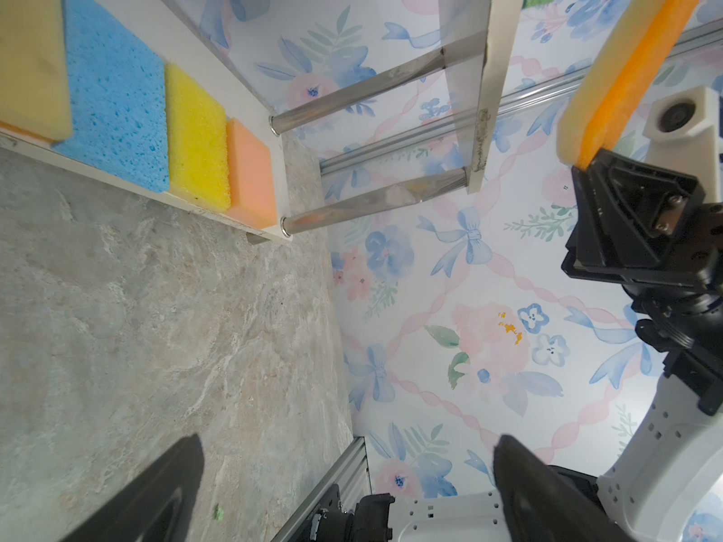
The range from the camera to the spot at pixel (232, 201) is 12.8 inches.
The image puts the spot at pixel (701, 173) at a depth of 9.2 inches.
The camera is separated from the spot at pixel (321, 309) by 27.5 inches.
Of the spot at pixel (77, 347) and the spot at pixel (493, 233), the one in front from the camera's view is the spot at pixel (77, 347).
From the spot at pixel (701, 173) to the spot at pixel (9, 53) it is 17.7 inches.
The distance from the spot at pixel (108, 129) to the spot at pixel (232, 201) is 4.8 inches.
